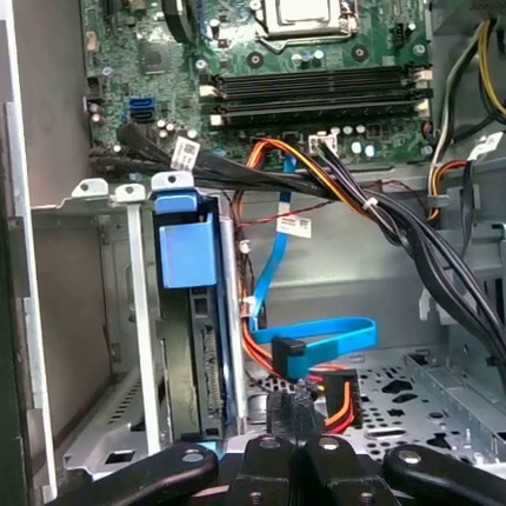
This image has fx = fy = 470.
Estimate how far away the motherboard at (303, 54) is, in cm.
33.4
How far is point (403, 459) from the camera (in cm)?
11.1
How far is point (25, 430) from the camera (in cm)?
18.0
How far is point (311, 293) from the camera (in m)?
0.354
